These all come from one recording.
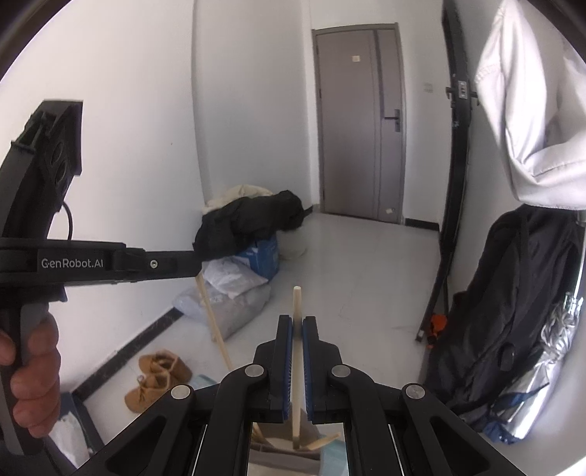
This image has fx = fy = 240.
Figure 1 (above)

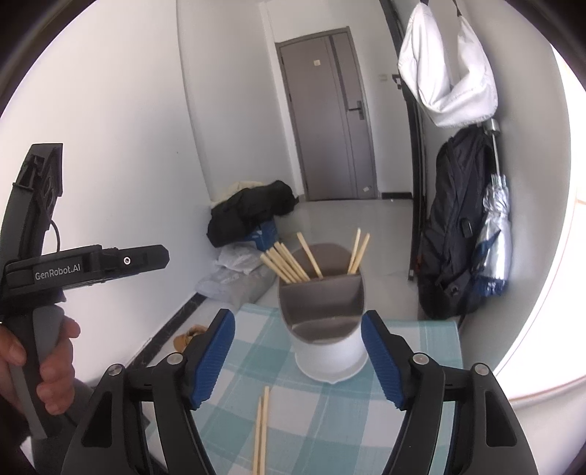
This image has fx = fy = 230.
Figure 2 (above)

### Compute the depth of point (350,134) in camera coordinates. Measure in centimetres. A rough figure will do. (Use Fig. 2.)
209 cm

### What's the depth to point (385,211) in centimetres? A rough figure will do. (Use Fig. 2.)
197 cm

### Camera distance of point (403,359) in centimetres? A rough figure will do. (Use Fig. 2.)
8 cm

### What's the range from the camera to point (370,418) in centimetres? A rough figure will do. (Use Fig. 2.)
23 cm

